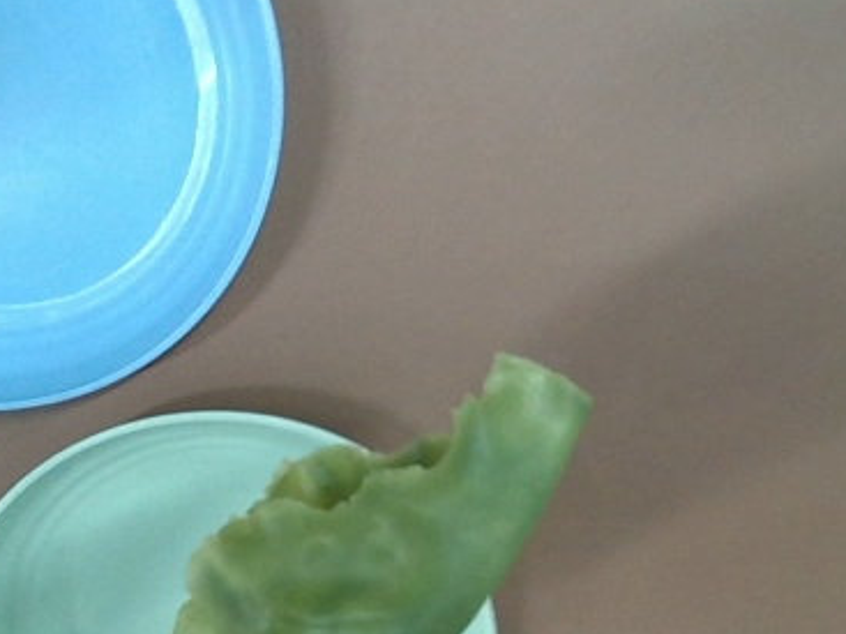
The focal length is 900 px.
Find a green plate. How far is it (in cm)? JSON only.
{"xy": [54, 612], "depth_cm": 33.1}
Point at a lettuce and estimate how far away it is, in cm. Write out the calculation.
Position in the image: (376, 572)
Edge pixels: (298, 460), (463, 631)
Span in pixels = sqrt((463 - 298)^2 + (631 - 460)^2) = 238 px
Actual span ≈ 3.9 cm
Distance from the camera = focal length * actual span / span in pixels = 900 * 3.9 / 238 = 14.7 cm
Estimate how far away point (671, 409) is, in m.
0.328
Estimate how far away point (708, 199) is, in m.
0.309
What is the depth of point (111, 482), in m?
0.314
